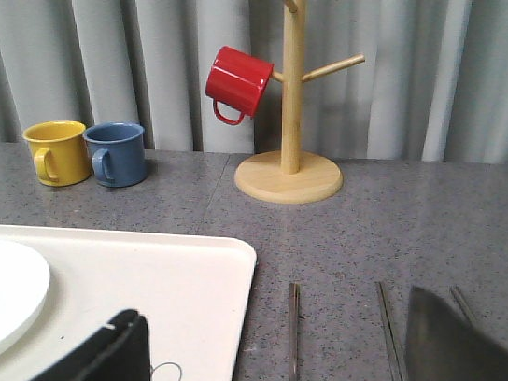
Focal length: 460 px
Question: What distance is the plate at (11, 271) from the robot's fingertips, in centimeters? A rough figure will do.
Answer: About 41 cm.

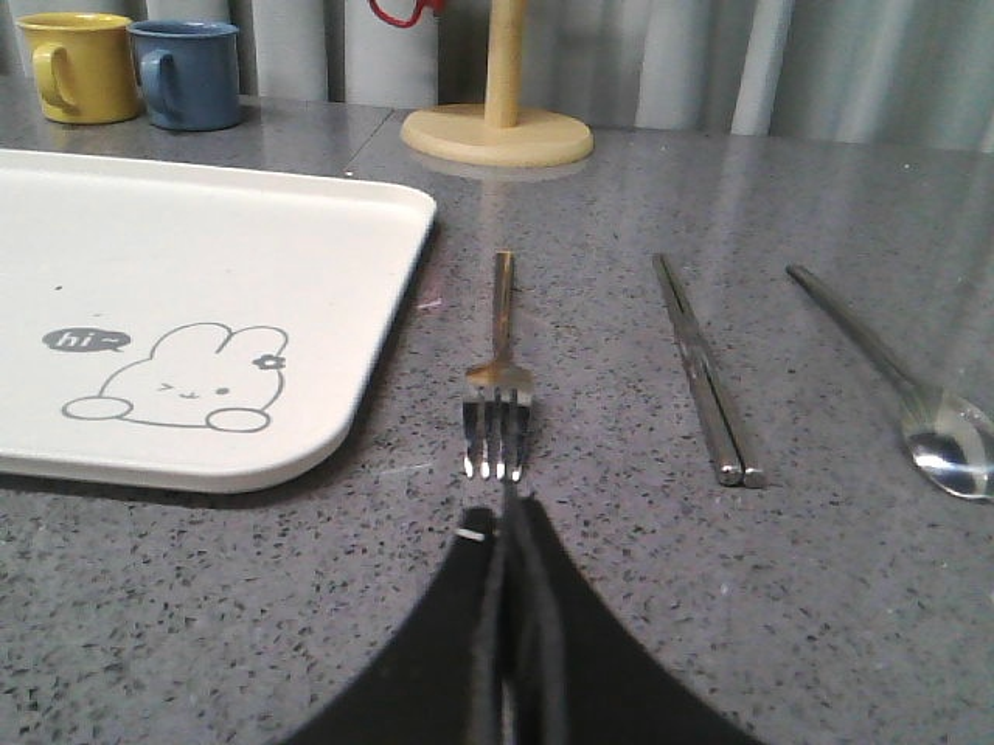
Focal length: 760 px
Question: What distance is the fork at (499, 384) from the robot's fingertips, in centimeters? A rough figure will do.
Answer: About 16 cm.

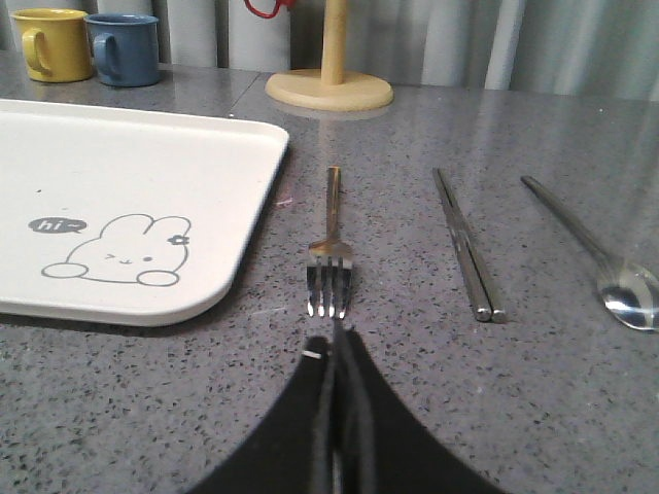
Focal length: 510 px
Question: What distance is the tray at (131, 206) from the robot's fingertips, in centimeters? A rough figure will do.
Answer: About 24 cm.

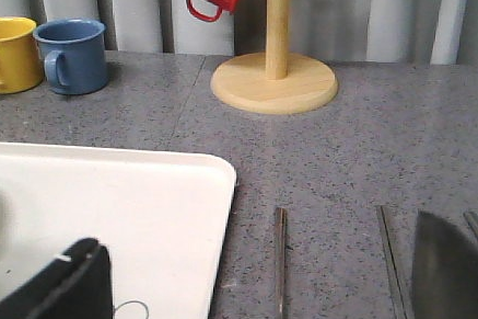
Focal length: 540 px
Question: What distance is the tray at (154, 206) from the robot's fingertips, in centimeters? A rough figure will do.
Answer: About 33 cm.

